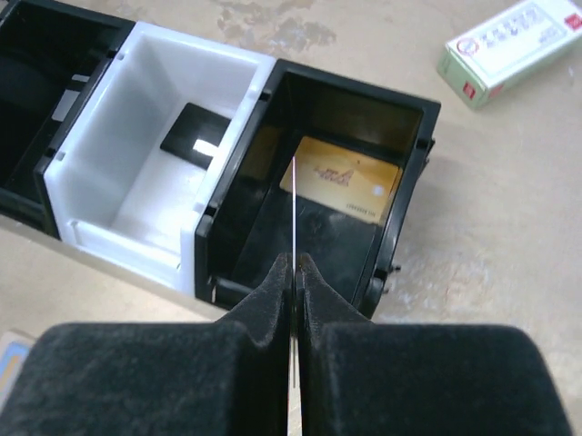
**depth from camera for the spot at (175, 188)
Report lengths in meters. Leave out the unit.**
0.319

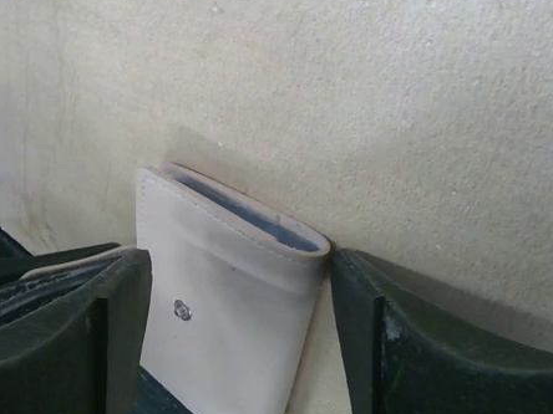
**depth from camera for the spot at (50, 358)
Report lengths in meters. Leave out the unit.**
0.072

